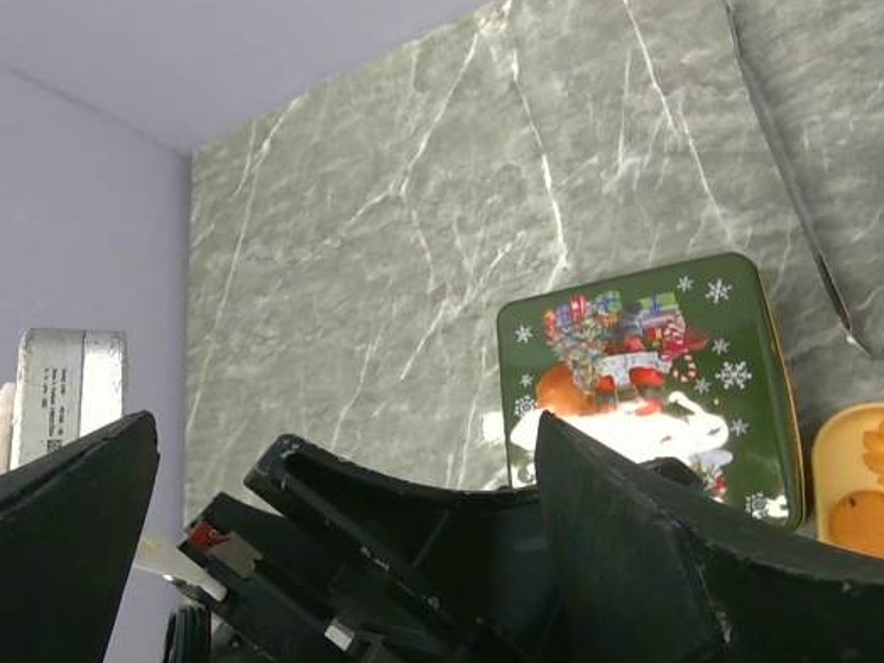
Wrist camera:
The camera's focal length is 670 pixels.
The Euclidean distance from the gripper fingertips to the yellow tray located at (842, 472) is 0.389 meters.
